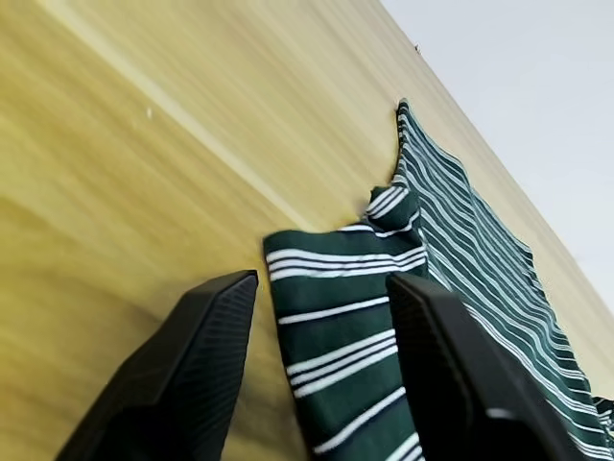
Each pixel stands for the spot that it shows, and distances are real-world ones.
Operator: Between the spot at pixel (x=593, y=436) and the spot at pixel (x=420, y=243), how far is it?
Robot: Approximately 26.0 centimeters.
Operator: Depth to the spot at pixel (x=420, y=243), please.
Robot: Approximately 19.7 centimeters.
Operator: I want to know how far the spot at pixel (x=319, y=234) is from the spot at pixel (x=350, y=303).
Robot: Approximately 3.6 centimeters.
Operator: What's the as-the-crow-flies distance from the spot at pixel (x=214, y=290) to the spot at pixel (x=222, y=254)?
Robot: Approximately 3.1 centimeters.
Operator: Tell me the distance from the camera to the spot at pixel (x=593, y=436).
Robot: Approximately 25.7 centimeters.
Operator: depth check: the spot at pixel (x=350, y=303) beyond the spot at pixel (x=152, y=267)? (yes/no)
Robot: Yes.
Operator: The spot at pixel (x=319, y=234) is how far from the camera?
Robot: Approximately 14.4 centimeters.
